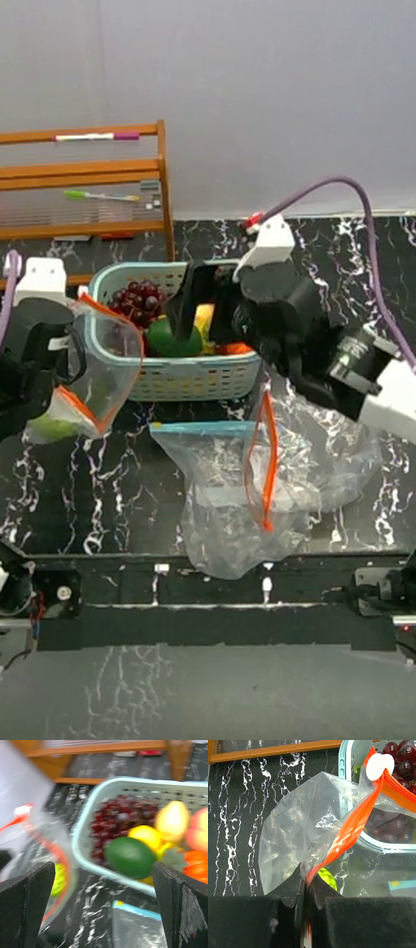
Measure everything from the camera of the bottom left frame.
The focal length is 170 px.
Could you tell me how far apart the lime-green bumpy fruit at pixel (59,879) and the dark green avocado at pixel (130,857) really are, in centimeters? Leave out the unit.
10.6

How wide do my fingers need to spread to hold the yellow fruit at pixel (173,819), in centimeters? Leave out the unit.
6.9

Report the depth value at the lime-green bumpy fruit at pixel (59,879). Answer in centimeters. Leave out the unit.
22.0

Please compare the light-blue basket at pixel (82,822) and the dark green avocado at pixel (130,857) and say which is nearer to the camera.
dark green avocado

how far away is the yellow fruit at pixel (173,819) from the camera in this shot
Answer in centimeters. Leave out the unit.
31.6

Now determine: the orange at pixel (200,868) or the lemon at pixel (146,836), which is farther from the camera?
lemon

